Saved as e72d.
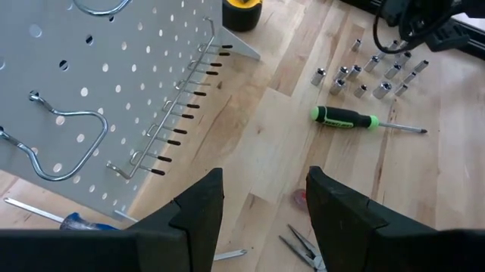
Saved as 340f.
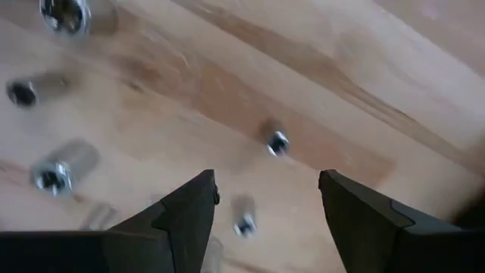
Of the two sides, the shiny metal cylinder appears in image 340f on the left.
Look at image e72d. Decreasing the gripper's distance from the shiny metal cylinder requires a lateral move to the right.
